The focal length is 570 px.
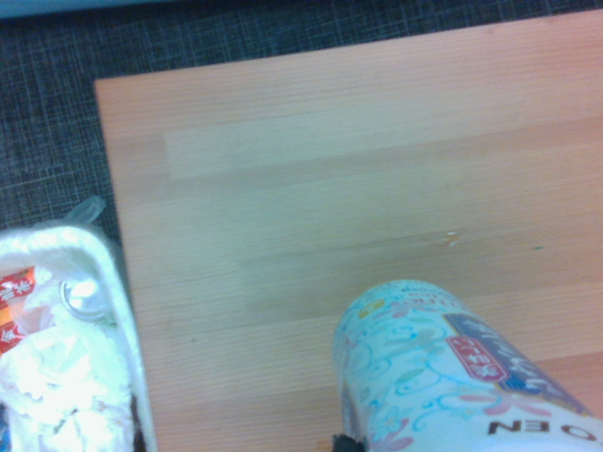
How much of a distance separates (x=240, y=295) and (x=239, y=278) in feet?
0.04

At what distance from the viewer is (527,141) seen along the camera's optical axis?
1.170ft

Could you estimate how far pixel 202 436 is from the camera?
35.1 centimetres

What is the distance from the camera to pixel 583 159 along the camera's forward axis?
14.04 inches

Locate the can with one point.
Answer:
[443, 377]

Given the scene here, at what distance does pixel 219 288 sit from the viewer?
0.36 m

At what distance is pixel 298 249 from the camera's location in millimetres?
356

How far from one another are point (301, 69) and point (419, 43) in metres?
0.08

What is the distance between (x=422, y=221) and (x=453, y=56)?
10.5 cm

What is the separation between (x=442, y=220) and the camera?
35.6 cm

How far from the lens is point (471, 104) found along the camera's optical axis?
0.36 metres

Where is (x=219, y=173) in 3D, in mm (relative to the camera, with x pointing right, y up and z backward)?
(-52, 29, -358)

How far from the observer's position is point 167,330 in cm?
35.5

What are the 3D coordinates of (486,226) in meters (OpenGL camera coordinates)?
(0.114, -0.004, -0.356)

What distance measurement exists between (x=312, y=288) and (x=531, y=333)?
137 mm

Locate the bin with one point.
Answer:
(67, 358)
